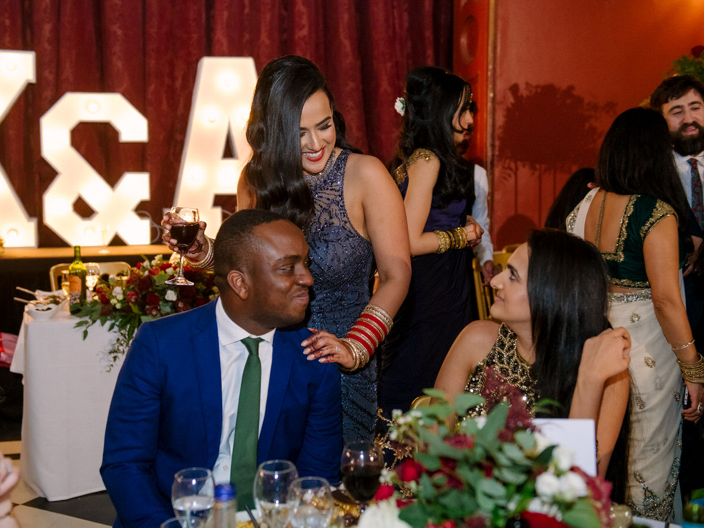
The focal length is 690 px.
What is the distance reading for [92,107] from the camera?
5.86 meters

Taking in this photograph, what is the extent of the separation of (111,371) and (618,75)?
4.37m

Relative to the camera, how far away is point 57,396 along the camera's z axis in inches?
125

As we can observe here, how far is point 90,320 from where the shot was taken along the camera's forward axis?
3.20 m

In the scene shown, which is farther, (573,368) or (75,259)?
(75,259)

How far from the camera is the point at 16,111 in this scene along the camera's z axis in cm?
579

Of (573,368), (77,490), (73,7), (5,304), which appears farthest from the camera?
(73,7)

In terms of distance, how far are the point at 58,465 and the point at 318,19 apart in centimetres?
450

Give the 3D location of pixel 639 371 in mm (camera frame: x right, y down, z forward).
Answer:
(1042, 391, 2504)

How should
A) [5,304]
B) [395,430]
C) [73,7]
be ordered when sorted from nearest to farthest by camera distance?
1. [395,430]
2. [5,304]
3. [73,7]

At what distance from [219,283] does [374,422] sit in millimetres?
773

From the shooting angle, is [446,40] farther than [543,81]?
Yes

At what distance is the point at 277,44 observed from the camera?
6205 millimetres

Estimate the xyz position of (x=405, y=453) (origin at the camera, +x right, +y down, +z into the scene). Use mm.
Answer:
(108, 385, 1393)

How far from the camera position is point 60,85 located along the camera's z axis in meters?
5.86

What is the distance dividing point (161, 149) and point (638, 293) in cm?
469

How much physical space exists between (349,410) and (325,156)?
802 mm

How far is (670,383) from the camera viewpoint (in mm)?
2533

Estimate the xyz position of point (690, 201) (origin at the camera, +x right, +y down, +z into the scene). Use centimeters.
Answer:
(174, -32, 355)

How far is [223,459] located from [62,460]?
6.11 feet

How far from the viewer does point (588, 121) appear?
5.43 metres

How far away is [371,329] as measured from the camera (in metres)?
1.96

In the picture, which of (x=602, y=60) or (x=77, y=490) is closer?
(x=77, y=490)
